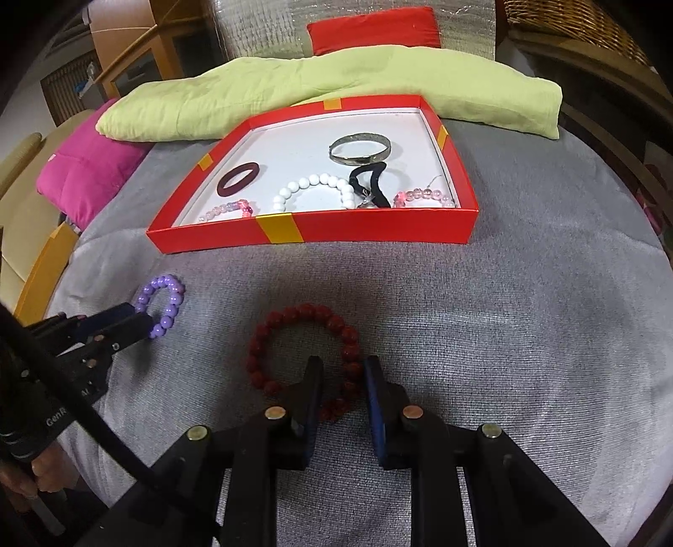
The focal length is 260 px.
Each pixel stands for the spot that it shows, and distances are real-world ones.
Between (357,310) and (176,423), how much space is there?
5.16 inches

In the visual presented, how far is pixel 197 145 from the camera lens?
36.1 cm

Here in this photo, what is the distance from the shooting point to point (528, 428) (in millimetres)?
91

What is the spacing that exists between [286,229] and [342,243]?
0.039 m

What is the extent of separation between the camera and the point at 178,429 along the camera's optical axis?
0.384 feet

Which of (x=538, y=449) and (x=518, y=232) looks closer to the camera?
(x=538, y=449)

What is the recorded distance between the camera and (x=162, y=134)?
0.317 metres

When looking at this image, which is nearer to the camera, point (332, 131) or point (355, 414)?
point (355, 414)

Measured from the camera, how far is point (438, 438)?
64 mm

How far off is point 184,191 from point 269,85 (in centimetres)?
23.0

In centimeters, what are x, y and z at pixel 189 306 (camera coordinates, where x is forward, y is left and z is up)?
(16.3, 11.0, -0.7)

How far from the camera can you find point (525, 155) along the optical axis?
226mm

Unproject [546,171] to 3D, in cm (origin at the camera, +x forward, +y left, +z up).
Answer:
(20.6, -24.3, 14.7)

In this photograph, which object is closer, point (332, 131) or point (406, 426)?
point (406, 426)

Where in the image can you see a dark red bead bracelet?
(304,358)

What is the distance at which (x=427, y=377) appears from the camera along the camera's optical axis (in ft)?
0.384

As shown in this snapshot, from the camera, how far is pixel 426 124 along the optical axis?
255mm

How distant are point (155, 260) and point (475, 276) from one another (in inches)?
10.89
